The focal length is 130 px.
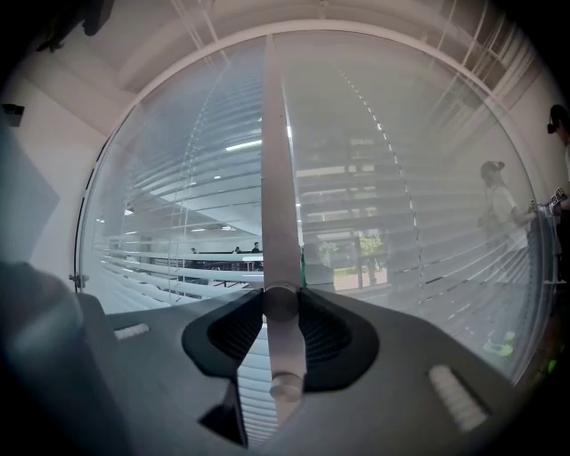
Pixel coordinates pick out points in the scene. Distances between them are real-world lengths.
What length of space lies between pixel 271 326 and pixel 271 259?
0.059 metres

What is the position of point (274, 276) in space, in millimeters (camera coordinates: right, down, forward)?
(-7, 45, 108)

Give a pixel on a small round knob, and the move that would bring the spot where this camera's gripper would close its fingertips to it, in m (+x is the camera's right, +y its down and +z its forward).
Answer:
[280, 304], offset (0.006, 0.012, -0.008)

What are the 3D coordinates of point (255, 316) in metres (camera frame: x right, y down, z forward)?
(-0.021, 0.072, 0.090)

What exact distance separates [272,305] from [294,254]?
0.046 meters

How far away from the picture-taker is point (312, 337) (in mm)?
71

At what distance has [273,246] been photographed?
0.113 metres

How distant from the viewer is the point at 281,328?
0.098 m

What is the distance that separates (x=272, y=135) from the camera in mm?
131

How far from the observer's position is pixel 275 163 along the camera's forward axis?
0.409 feet

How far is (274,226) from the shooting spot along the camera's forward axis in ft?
0.379

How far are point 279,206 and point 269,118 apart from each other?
113 millimetres

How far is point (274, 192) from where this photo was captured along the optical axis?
0.120 meters

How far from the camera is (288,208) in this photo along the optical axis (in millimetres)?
116

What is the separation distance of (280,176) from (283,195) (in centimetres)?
1.9
